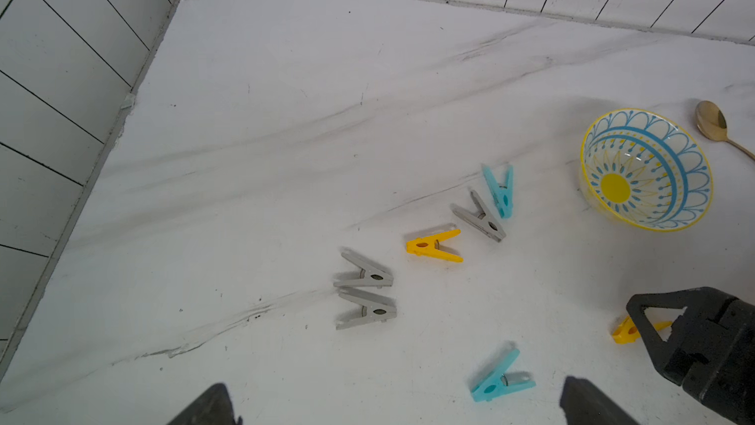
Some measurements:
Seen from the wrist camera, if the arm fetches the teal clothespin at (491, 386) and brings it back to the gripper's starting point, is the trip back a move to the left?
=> Yes
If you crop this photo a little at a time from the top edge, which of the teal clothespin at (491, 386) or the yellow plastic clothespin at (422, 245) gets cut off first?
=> The yellow plastic clothespin
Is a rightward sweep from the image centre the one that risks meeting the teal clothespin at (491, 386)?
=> Yes
